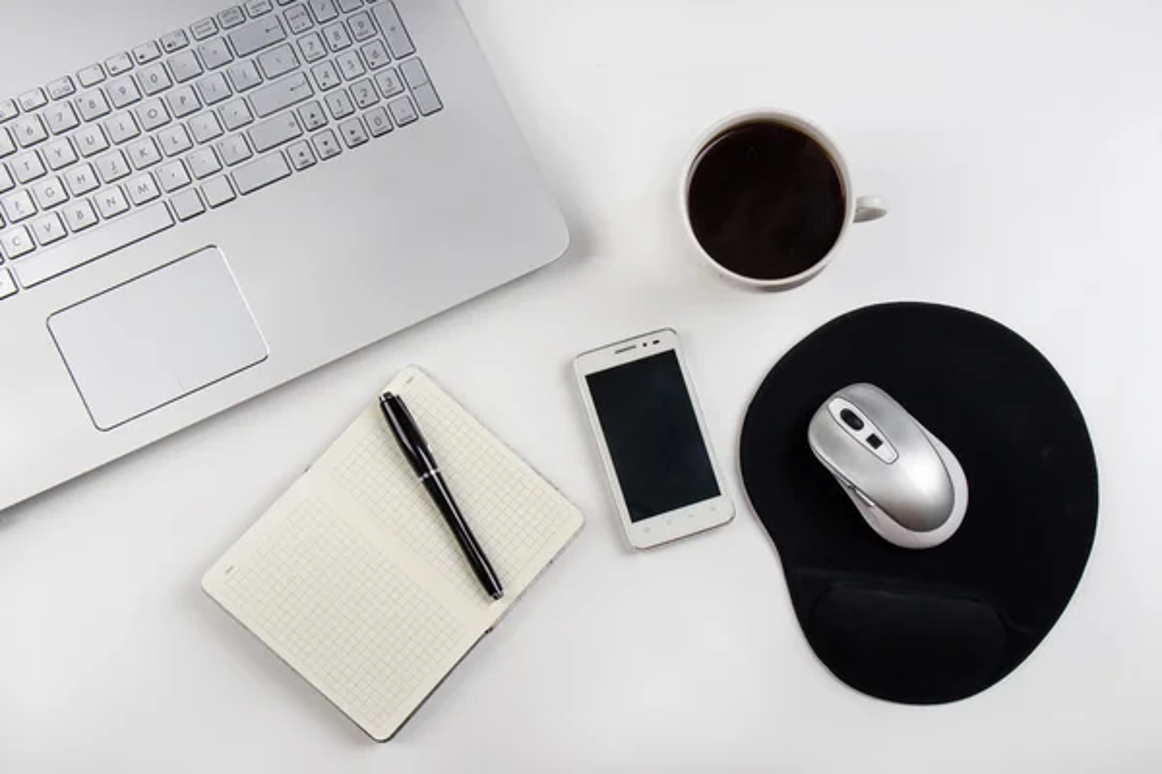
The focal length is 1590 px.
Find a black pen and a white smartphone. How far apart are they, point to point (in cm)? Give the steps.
Black pen: at (436, 488), depth ~ 96.4 cm
White smartphone: at (653, 440), depth ~ 98.2 cm
Difference across the image ~ 13.5 cm
Depth difference = 98.2 - 96.4 = 1.8 cm
Straight-line distance = sqrt(difference across the image**2 + depth difference**2) = sqrt(13.5**2 + 1.8**2) = 13.6 cm
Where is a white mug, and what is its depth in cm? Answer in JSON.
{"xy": [837, 159], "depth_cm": 91.8}
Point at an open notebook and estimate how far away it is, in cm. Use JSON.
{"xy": [392, 558], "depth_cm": 97.1}
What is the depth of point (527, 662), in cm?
97.4
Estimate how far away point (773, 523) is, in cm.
97.3
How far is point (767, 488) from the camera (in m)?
0.976
